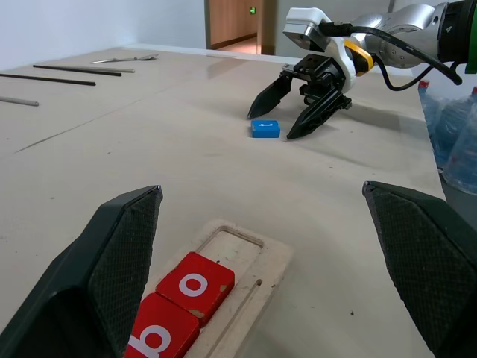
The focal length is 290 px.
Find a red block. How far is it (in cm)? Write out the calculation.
Pixel: (199, 283)
Edges: (176, 268), (222, 302)
Apparent size = √((222 − 176)² + (302 − 268)²) = 57 px
Physical size ≈ 3.1 cm
Distance = focal length × physical size / apparent size = 290 × 3.1 / 57 = 15.8 cm
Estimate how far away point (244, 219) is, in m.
0.219
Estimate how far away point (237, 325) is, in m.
0.141
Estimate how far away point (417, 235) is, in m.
0.074
